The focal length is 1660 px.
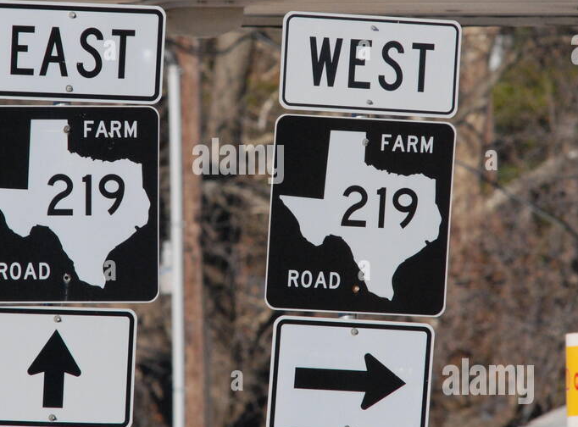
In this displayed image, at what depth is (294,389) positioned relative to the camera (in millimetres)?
4143

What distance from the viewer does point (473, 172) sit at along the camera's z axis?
71.4ft

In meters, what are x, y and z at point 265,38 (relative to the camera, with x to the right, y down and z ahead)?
(-0.30, -2.23, 21.12)

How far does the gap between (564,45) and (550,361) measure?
13.6 feet

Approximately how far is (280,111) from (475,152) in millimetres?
2671

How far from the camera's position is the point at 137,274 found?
4117 mm

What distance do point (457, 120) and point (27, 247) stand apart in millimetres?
18511

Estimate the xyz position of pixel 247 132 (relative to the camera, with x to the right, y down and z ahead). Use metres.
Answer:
(-0.57, -1.10, 22.49)

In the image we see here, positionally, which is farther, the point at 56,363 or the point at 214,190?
the point at 214,190

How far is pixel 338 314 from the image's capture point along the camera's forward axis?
4.20 m

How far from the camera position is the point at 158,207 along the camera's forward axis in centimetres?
424

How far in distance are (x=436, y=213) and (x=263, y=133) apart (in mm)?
18529

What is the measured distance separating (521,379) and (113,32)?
56.6 ft

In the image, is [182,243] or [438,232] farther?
[182,243]

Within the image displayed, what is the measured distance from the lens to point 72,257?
410cm

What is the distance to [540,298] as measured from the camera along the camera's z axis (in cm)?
2138

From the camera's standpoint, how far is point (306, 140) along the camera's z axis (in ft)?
13.7

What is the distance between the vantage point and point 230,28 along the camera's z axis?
31.3 feet

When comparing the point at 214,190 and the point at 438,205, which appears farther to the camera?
the point at 214,190

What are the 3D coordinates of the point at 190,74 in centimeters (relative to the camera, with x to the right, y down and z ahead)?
(-118, -167, 1980)

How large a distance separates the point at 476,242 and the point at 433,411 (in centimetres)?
308
